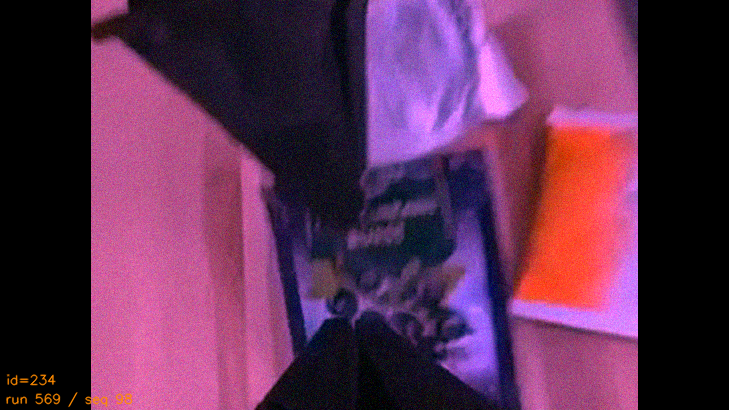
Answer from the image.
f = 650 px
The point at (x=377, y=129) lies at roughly 0.223 metres from the camera.
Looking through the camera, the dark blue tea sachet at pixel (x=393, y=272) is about 0.201 metres away.
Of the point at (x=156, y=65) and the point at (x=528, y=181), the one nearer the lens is the point at (x=156, y=65).
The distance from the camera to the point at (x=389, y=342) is 0.093 metres.
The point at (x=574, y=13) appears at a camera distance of 0.219 metres.
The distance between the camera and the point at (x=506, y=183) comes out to 0.204 metres.
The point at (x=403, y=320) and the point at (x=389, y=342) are 0.103 metres apart.
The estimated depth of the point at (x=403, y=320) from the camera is 0.195 metres.
